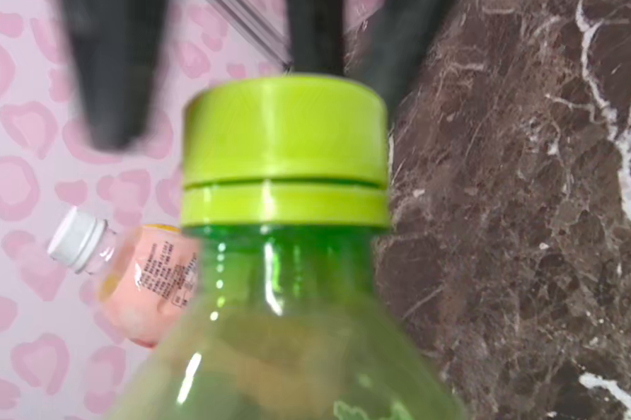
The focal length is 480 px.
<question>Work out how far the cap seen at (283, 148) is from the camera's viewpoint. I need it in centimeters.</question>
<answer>5.6 centimeters.</answer>
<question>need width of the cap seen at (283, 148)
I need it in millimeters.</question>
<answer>17 millimeters.</answer>
